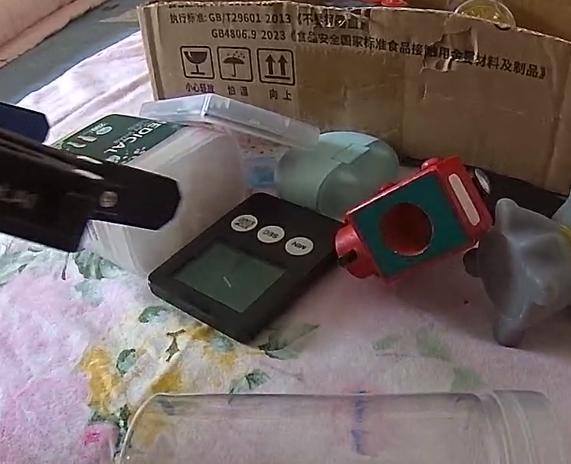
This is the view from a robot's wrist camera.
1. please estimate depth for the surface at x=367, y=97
26.4 cm.
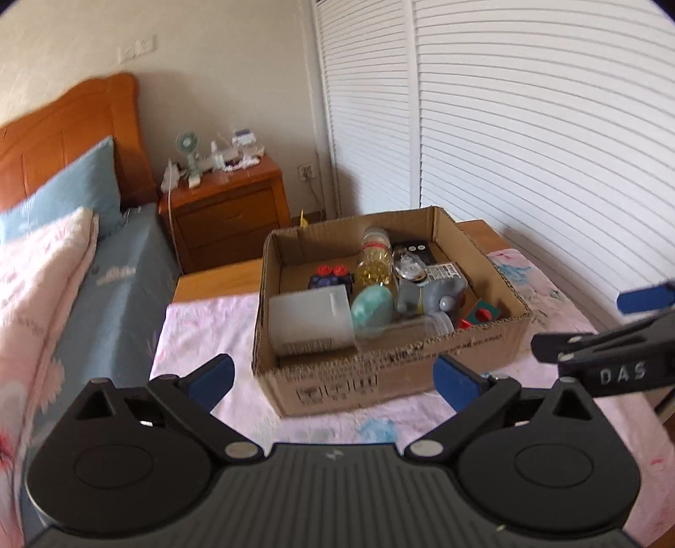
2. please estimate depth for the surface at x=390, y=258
38.5 cm.
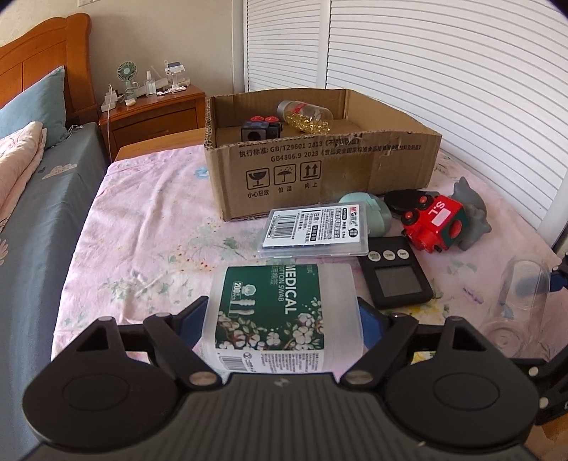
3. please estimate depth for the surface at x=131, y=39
88.5 cm.
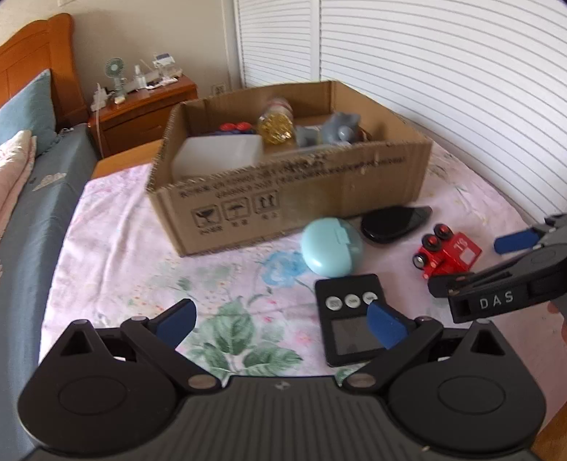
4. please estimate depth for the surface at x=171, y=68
103.1 cm.
